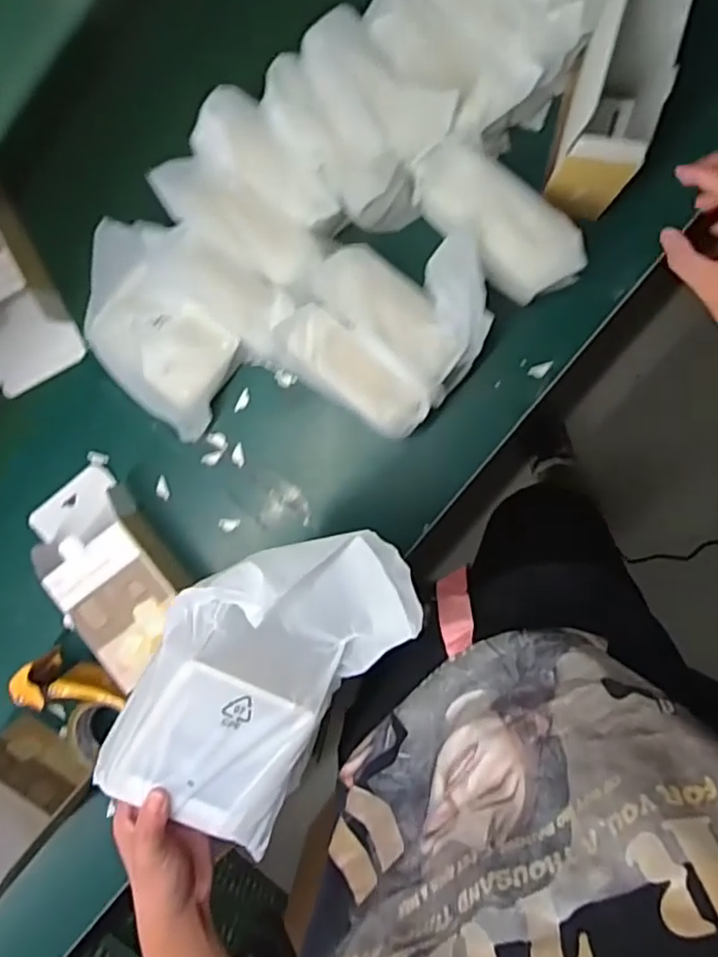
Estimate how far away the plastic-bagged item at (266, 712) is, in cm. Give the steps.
Opposite edges: (374, 531), (172, 818)
Physical size ~ 24.8 cm
Apparent size = sqrt((374 - 172)**2 + (818 - 531)**2) = 351 px
Focal length ~ 660 px
Depth = focal length * physical size / apparent size = 660 * 24.8 / 351 = 46.6 cm
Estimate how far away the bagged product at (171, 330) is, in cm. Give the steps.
Opposite edges: (98, 224), (208, 428)
Physical size ~ 25.4 cm
Apparent size = sqrt((208 - 98)**2 + (428 - 224)**2) = 232 px
Depth = focal length * physical size / apparent size = 660 * 25.4 / 232 = 72.3 cm
